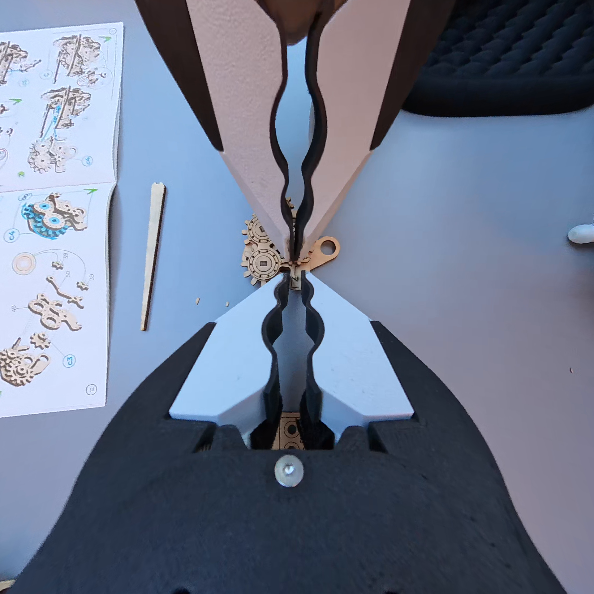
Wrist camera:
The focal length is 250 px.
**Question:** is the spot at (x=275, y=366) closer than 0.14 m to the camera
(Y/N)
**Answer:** Y

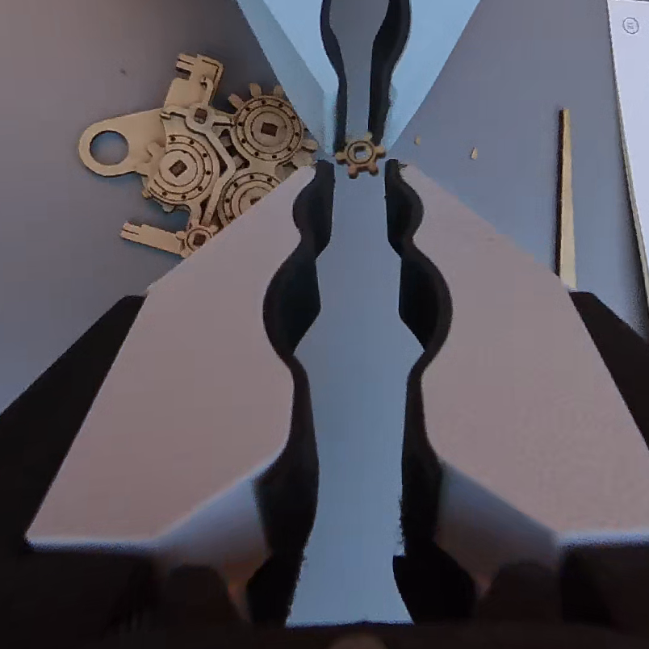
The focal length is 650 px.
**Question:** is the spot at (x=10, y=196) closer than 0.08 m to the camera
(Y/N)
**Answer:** N

